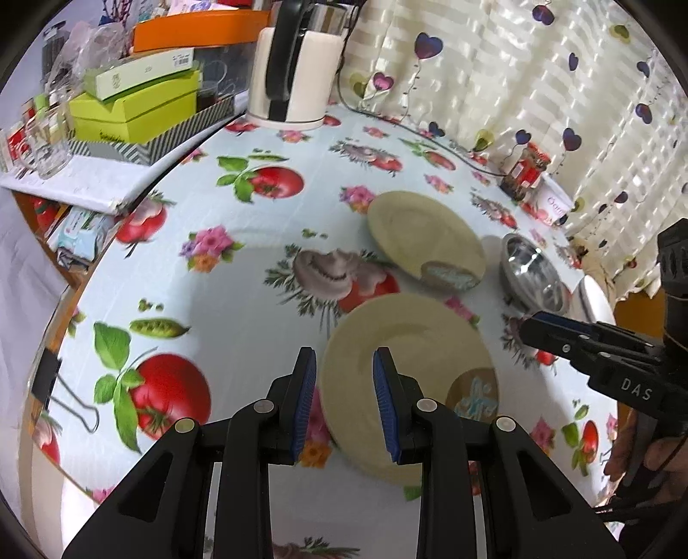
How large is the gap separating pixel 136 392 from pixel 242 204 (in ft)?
0.67

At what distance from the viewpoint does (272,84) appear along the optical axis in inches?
10.13

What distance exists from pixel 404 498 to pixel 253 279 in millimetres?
209

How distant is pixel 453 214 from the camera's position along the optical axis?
312mm

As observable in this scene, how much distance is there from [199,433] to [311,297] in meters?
0.16

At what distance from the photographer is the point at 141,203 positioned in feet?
0.71

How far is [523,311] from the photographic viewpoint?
0.28m

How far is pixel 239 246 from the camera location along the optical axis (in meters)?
0.23

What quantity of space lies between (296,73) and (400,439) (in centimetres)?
43.0

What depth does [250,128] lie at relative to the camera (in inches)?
13.81

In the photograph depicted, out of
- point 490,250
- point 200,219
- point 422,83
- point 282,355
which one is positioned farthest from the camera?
point 422,83

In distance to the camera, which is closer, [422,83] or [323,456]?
[323,456]

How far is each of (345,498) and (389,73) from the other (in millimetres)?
699

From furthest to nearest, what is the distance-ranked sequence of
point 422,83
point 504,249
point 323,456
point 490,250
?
1. point 422,83
2. point 490,250
3. point 504,249
4. point 323,456

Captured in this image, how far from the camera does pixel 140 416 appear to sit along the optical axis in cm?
12.9

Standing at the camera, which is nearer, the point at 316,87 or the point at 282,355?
the point at 282,355

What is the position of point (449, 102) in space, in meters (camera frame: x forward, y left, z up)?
(0.440, -0.237, 0.410)

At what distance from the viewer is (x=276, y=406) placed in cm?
7.6

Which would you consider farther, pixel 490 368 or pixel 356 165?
pixel 356 165

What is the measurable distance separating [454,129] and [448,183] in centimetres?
24.3

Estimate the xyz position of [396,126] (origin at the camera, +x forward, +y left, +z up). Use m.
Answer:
(0.507, -0.123, 0.367)

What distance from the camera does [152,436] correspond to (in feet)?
0.41

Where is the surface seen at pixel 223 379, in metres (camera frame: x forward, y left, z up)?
(0.163, 0.082, -0.062)
